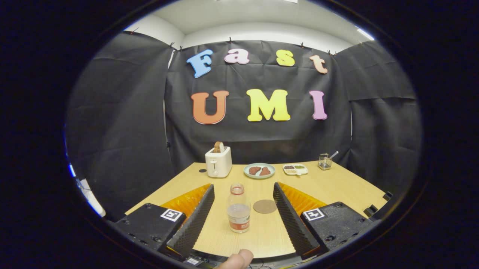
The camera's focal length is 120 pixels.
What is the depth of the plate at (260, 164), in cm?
75.1
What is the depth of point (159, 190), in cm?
46.4
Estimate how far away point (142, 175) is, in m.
0.648
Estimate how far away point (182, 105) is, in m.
0.919
